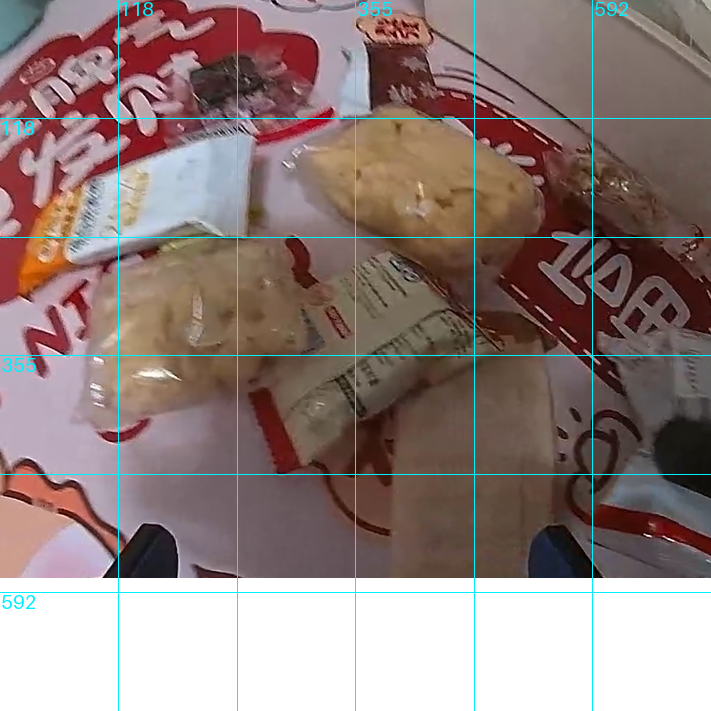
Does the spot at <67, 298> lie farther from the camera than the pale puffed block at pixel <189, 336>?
Yes

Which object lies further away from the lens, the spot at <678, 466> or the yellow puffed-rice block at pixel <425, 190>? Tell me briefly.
The yellow puffed-rice block at pixel <425, 190> lies farther out.

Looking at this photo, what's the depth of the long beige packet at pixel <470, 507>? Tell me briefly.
The camera is 15.1 centimeters from the long beige packet at pixel <470, 507>.

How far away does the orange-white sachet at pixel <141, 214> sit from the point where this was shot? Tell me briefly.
It's roughly 18.9 centimeters from the lens.

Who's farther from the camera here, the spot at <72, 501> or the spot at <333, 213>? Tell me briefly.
The spot at <333, 213> is further away.

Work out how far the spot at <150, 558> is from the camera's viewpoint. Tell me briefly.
Its depth is about 8.6 centimeters.

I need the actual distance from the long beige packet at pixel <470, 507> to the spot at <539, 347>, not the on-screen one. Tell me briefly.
6.5 centimeters

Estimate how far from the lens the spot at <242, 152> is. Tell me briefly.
Looks like 20.1 centimeters.

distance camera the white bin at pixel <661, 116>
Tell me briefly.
The white bin at pixel <661, 116> sits about 19.7 centimeters away.

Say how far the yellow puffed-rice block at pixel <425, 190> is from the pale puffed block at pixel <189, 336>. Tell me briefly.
About 10.3 centimeters.

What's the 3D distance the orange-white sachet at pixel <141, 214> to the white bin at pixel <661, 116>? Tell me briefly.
It's about 23.5 centimeters.

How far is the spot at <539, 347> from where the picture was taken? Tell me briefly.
That's 17.8 centimeters.

